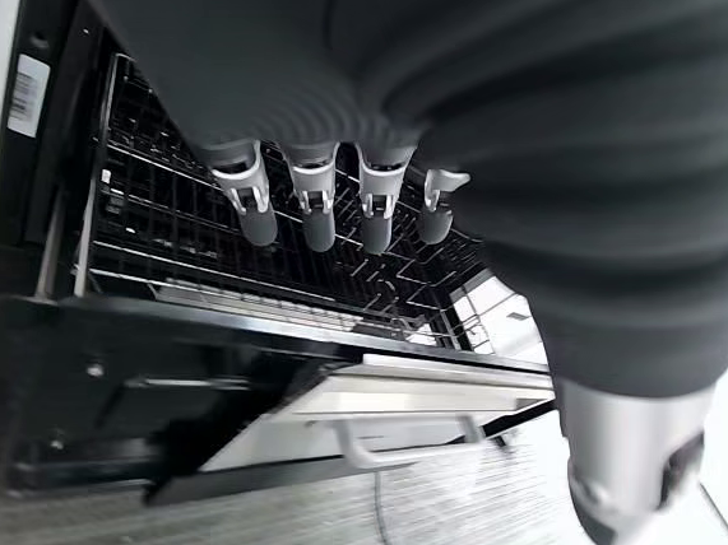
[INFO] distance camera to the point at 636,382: 3 inches
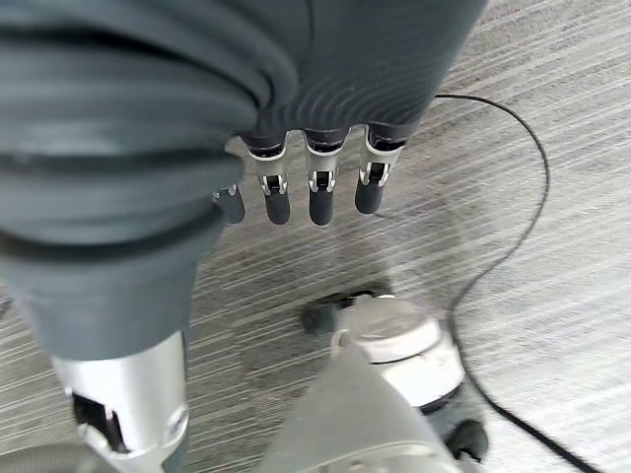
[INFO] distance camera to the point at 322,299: 24 inches
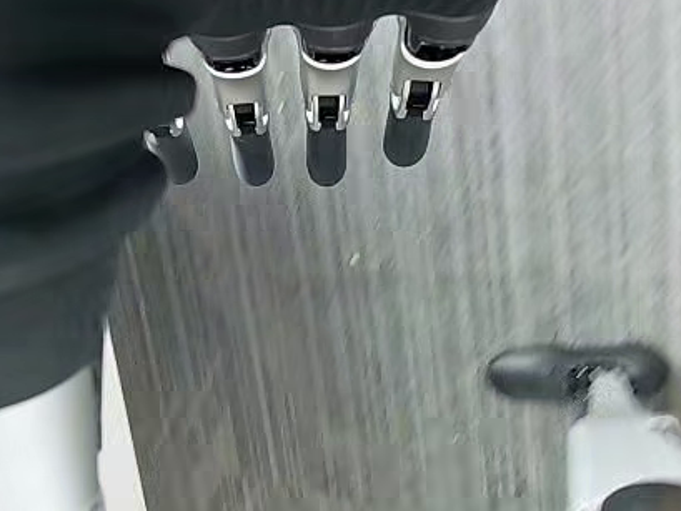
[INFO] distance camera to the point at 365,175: 28 inches
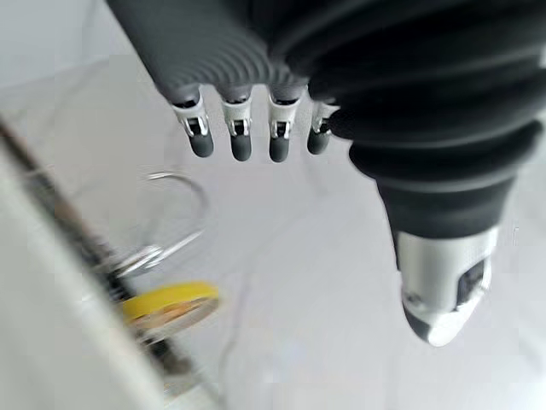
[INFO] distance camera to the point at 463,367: 25 inches
